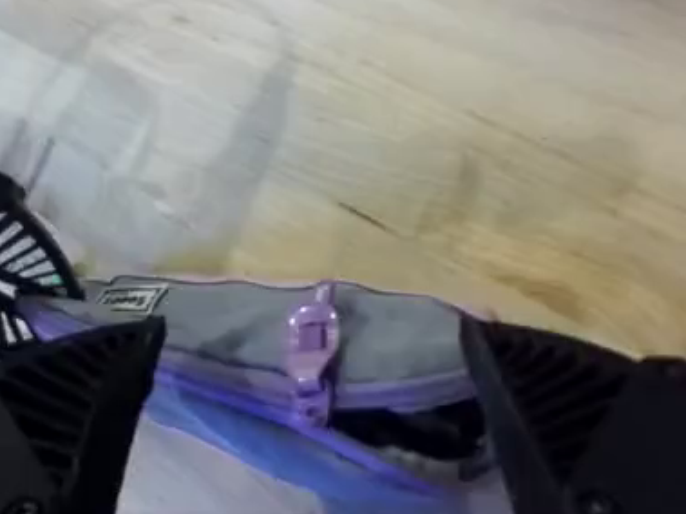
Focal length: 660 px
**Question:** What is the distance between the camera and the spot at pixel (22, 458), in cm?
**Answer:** Approximately 11.4cm.

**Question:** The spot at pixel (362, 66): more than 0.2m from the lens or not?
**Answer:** Yes.

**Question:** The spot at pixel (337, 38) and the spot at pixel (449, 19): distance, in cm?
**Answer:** Approximately 5.9cm.

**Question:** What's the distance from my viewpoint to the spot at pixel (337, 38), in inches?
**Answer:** Approximately 13.8in.

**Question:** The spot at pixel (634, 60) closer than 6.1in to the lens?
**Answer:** No.

